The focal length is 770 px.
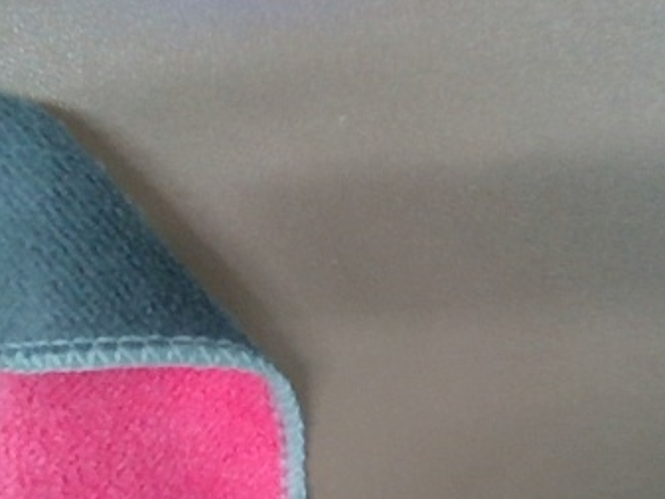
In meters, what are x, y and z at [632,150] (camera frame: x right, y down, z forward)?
(0.059, -0.019, 0.156)

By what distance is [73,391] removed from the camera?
0.477 ft

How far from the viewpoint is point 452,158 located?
0.508 feet

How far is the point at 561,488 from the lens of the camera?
0.167 m

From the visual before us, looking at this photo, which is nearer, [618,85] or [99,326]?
[99,326]

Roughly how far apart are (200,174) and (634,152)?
0.086 m

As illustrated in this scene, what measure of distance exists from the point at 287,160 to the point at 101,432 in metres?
0.065

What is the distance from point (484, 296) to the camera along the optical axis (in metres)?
0.159

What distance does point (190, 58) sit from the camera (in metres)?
0.150

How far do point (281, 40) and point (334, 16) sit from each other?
0.011 meters

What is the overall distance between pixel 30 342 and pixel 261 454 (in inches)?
1.98

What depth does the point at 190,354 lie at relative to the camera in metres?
0.133

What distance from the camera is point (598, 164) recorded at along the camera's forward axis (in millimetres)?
156

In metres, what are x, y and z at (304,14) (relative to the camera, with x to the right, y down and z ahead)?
(-0.005, -0.044, 0.150)

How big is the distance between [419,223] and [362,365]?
0.032 metres

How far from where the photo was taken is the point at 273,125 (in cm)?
15.3

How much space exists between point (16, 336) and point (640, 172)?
12.4cm

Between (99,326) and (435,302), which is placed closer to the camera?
(99,326)

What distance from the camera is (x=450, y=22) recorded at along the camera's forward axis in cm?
15.1

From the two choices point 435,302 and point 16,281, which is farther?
point 435,302

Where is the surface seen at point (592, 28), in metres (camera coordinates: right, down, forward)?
(0.049, -0.042, 0.152)
